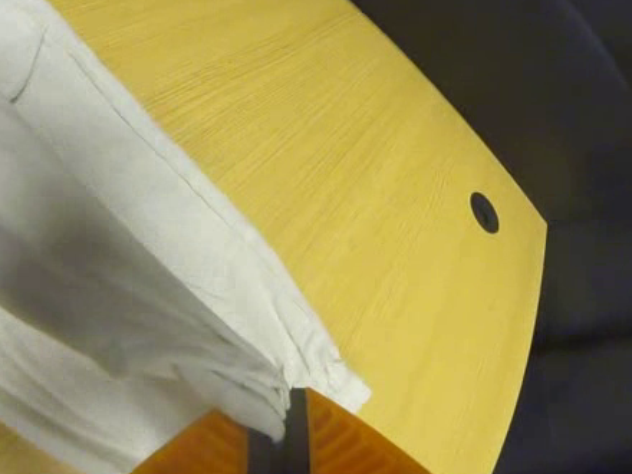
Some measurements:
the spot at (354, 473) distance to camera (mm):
92
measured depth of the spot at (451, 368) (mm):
381
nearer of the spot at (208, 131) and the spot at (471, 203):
spot at (208, 131)
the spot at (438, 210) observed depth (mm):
464
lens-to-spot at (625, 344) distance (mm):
580
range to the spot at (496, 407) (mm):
402
